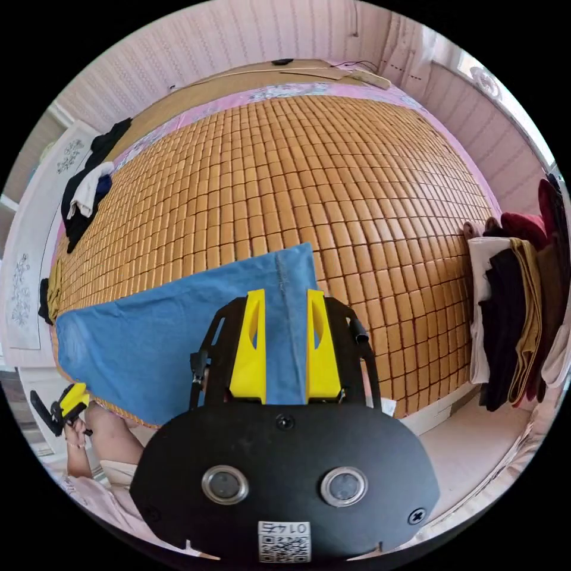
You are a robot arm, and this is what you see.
Q: Depth of the point at 267,277 from the viewer?
A: 20.7 centimetres
Q: Is the point at 423,351 less than 7.5 centimetres out from the lens?
A: no
Q: distance camera the point at 282,270
A: 20.7 centimetres
Q: Work out how far the point at 160,400 is from the camera's viewpoint.
A: 19.6 centimetres
Q: What is the distance between the camera and the point at 345,298?
A: 19.8 centimetres
